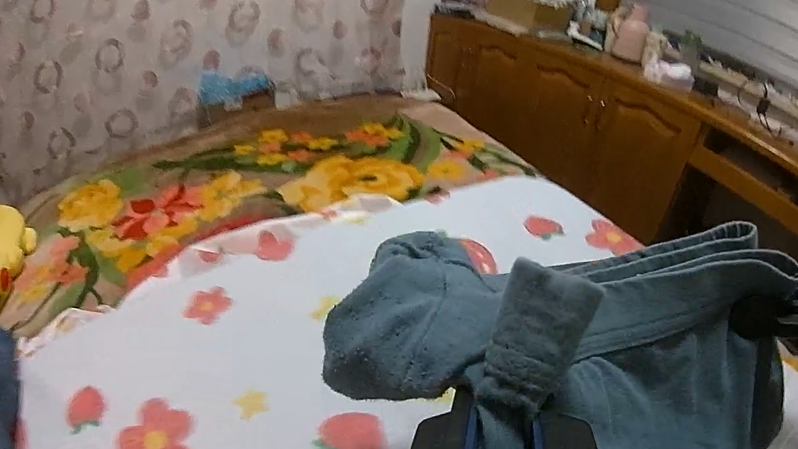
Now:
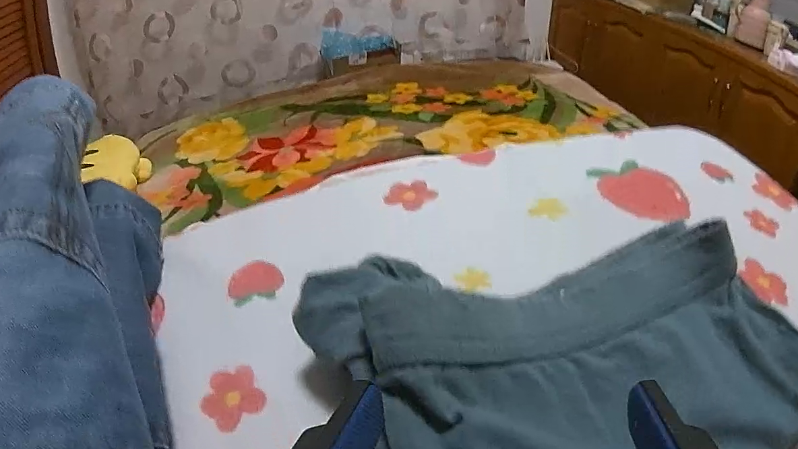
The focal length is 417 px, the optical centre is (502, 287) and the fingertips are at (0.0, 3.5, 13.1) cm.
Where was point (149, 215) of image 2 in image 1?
[6, 341]
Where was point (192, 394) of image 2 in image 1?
out of view
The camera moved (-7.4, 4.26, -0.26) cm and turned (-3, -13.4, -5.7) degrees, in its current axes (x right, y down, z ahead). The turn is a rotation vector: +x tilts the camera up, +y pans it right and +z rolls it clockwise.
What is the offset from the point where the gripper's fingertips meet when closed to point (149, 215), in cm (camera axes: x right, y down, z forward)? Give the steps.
Same point in image 1: (6, 341)
Lens distortion: too large to triangulate
Estimated depth ~ 19.8 cm
Right of the camera ~ -23.3 cm
Down from the camera ~ -4.8 cm
Offset = (right, down, depth) - fingertips = (-23.3, -4.8, 19.8) - (0.0, 3.5, 13.1) = (-23.3, -8.3, 6.7) cm
Between the fingers? no
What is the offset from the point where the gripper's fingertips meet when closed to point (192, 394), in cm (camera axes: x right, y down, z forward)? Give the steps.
Same point in image 1: out of view, so can't triangulate
Estimated depth ~ 15.0 cm
Right of the camera ~ -14.5 cm
Down from the camera ~ 5.0 cm
Offset = (right, down, depth) - fingertips = (-14.5, 5.0, 15.0) - (0.0, 3.5, 13.1) = (-14.5, 1.5, 1.9) cm
Between the fingers? no
